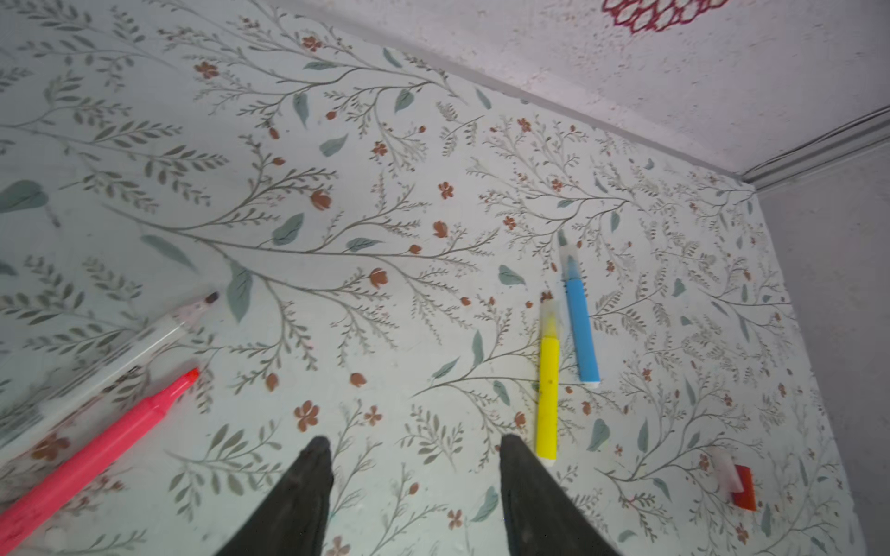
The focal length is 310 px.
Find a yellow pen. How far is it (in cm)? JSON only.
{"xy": [548, 387], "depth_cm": 27.2}
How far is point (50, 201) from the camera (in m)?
0.189
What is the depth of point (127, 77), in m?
0.223
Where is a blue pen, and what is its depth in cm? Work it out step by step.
Location: (576, 296)
Edge pixels: (565, 238), (591, 385)
Apparent size = √((591 - 565)² + (385 - 238)²) = 149 px
True size ≈ 14.4 cm
Depth = focal length · true size / apparent size = 310 · 14.4 / 149 = 30.0 cm
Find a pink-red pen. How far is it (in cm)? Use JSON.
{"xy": [143, 412], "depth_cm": 17.1}
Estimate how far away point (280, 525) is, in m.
0.062
